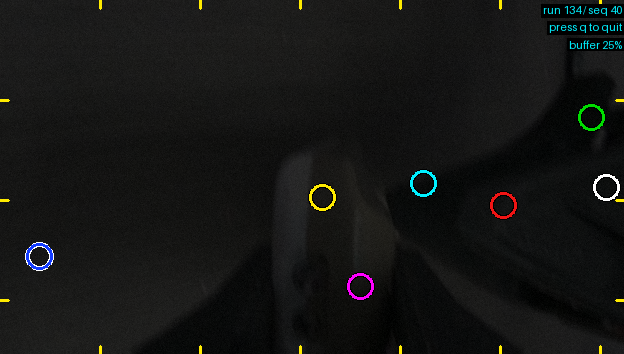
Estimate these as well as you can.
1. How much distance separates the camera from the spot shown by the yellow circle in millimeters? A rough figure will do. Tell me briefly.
Close to 111 mm.
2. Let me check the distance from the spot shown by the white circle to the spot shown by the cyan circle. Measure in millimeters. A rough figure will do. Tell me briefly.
~60 mm
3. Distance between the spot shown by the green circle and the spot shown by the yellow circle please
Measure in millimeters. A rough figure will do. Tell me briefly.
They're about 185 mm apart.
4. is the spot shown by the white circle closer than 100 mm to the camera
No
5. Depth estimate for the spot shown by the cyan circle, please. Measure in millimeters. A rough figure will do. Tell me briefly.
Looks like 226 mm.
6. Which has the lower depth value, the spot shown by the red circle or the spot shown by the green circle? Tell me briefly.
That would be the spot shown by the red circle.
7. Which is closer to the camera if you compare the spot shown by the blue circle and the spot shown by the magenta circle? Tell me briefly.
The spot shown by the magenta circle is the nearer one.
